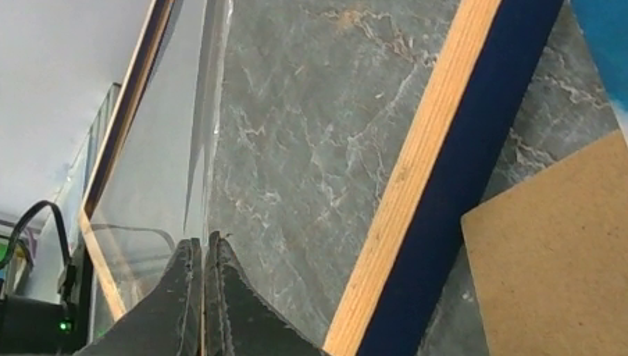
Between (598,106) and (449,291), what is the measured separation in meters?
0.06

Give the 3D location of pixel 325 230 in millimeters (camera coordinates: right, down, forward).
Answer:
(3, 20, 233)

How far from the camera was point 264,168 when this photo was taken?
28.9 centimetres

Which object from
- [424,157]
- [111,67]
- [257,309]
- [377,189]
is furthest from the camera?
[111,67]

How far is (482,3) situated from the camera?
0.17 meters

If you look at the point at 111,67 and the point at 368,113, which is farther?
the point at 111,67

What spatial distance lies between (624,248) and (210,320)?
8.8 cm

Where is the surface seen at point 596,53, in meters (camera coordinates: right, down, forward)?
(0.063, -0.028, 0.149)

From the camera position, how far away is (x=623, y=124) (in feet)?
0.46

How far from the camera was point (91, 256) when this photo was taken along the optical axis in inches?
20.38

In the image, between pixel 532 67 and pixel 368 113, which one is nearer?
pixel 532 67

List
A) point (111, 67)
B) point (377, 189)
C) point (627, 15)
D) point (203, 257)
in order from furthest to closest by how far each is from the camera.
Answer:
point (111, 67) > point (377, 189) > point (627, 15) > point (203, 257)

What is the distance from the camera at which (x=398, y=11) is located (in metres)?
0.23

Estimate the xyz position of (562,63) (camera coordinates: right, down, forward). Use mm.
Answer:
(62, -29, 166)

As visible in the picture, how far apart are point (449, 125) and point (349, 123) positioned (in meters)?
0.08

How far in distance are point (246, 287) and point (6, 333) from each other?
420mm

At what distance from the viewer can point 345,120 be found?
0.798 ft

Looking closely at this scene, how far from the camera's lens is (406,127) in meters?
0.21

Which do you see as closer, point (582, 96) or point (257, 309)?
point (257, 309)

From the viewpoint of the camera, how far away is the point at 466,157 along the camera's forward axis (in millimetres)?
169

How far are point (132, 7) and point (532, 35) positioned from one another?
53.6 centimetres

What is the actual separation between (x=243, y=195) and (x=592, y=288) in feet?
0.62

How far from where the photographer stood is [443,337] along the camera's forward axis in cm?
17.1
